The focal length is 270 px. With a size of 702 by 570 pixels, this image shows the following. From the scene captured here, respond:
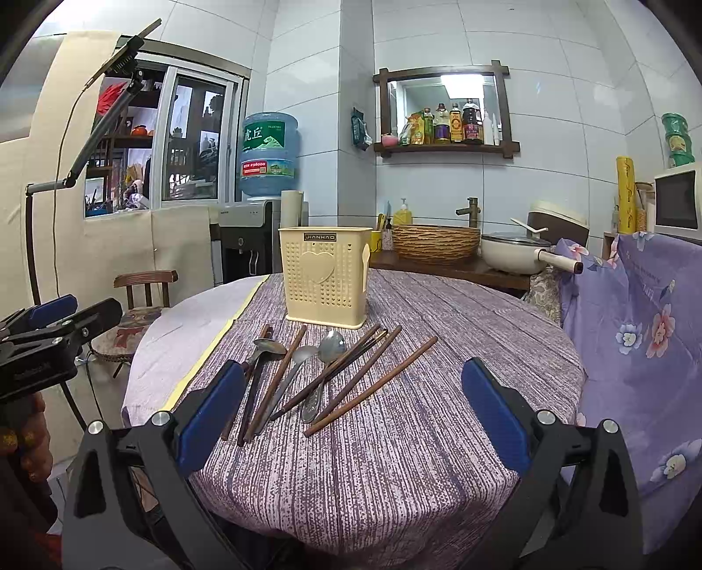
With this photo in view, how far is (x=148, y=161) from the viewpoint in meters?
0.867

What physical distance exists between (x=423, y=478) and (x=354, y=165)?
1.289 meters

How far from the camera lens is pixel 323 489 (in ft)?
0.475

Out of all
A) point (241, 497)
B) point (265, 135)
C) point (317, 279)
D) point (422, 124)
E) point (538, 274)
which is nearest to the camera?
point (241, 497)

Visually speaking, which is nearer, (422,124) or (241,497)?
(241,497)

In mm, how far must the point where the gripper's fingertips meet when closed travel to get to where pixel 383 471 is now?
108

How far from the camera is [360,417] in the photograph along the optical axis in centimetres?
22.5

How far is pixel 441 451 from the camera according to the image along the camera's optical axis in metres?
0.176

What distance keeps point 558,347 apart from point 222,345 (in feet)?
1.672

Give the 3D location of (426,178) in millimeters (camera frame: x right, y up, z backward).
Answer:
(395, 552, -1310)

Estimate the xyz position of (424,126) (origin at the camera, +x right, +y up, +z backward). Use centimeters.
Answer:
(37.1, 79.7, -116.4)

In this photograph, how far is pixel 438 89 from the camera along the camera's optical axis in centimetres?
114.4

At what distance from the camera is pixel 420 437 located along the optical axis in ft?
0.639

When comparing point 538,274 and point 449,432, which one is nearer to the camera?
point 449,432

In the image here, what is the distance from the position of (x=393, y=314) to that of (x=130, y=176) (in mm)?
1242

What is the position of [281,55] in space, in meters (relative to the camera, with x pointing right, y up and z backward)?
(-0.401, 1.313, -1.102)

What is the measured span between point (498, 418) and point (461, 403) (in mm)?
186

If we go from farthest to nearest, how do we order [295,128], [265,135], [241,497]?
[295,128], [265,135], [241,497]

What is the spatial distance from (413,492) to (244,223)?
1091 millimetres

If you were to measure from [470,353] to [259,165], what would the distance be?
3.451ft

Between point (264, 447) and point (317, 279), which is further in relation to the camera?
point (317, 279)

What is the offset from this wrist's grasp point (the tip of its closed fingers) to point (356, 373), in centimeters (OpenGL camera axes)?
(0.5, -6.6, -16.9)

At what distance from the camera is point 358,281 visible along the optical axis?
16.04 inches

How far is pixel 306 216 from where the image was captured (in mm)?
1215

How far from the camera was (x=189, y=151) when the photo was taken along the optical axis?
39.38 inches

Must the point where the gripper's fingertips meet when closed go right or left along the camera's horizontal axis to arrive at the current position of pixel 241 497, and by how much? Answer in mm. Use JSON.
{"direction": "left", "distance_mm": 75}

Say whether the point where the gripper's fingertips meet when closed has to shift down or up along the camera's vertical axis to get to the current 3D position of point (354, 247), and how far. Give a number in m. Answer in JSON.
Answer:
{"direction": "up", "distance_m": 0.089}
